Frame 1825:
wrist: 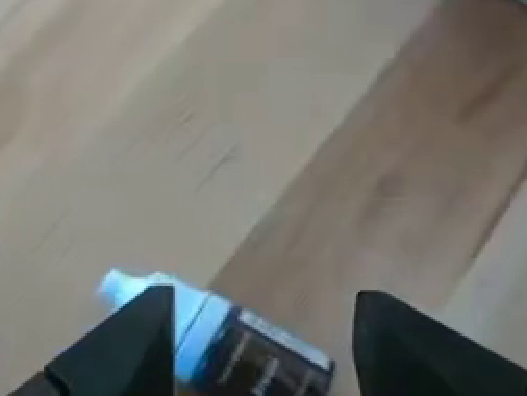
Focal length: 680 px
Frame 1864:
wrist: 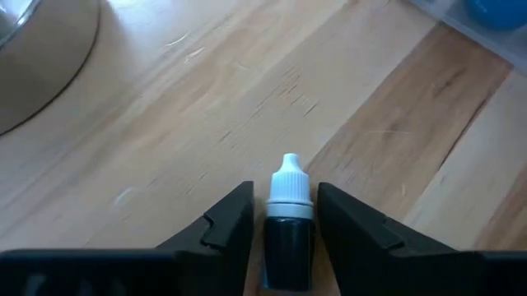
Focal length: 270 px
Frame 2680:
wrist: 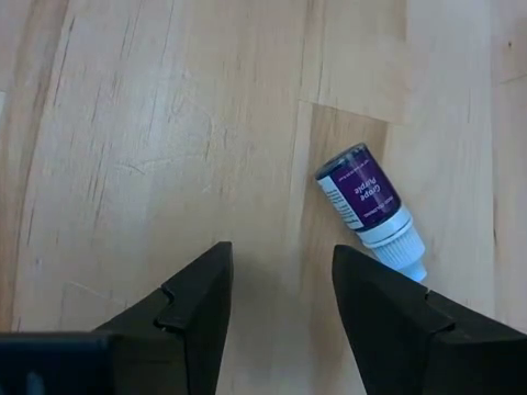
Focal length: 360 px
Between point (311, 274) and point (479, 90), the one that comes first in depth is point (311, 274).
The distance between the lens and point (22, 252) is 9cm.
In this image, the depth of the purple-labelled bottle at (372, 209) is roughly 11cm.
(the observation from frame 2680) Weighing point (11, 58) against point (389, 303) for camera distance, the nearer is point (389, 303).
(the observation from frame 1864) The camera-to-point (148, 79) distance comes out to 12cm.
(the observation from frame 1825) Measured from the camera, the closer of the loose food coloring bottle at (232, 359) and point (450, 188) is the loose food coloring bottle at (232, 359).
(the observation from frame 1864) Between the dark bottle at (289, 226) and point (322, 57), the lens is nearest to the dark bottle at (289, 226).
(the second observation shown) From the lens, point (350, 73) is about 13cm away.
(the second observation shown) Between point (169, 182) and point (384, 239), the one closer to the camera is point (384, 239).
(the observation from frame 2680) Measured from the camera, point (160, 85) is 11cm away.
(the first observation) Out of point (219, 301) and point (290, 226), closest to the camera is point (219, 301).
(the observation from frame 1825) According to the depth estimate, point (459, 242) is 16cm from the camera.
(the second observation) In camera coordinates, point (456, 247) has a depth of 11cm.
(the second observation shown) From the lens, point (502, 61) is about 13cm away.
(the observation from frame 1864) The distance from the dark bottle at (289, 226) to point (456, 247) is 7cm.
